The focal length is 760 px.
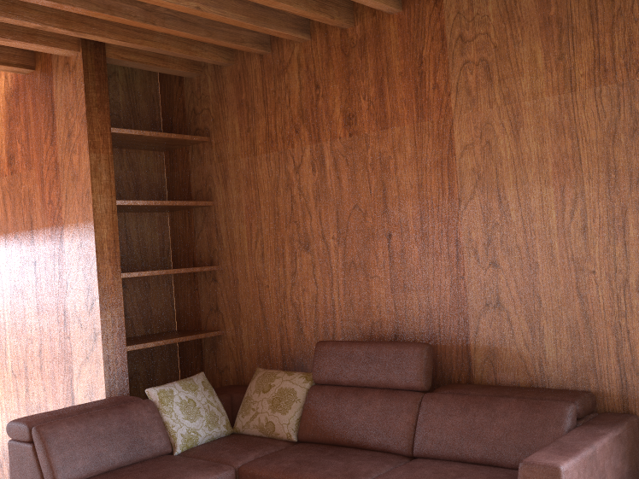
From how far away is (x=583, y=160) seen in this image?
3082 millimetres

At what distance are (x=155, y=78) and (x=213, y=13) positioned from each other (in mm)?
1398

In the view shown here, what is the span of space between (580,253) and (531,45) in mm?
886

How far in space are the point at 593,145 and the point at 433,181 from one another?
0.73m

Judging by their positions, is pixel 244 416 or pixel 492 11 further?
pixel 244 416

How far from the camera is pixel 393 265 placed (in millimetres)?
3659

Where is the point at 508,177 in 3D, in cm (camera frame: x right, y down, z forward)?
(81, -27, 328)

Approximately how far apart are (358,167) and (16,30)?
69.2 inches

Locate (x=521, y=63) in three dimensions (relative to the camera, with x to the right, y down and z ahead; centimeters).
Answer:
(85, -74, 323)

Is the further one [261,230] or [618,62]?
[261,230]

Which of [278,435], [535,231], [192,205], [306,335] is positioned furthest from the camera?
[192,205]

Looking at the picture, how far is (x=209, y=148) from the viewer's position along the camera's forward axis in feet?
14.5

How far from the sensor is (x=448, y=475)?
9.36 feet

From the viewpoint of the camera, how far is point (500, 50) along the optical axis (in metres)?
3.29

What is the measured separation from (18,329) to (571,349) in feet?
9.71

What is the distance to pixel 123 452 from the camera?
330 cm

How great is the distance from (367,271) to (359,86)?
92cm

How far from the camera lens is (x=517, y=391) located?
313cm

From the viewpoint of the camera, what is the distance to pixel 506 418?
2974mm

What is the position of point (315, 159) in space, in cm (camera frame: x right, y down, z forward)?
(-2, -42, 394)

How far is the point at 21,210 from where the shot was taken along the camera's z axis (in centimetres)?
418

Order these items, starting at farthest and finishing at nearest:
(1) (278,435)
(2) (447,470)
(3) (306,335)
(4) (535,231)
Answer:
(3) (306,335) > (1) (278,435) > (4) (535,231) > (2) (447,470)

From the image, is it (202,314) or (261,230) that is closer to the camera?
(261,230)
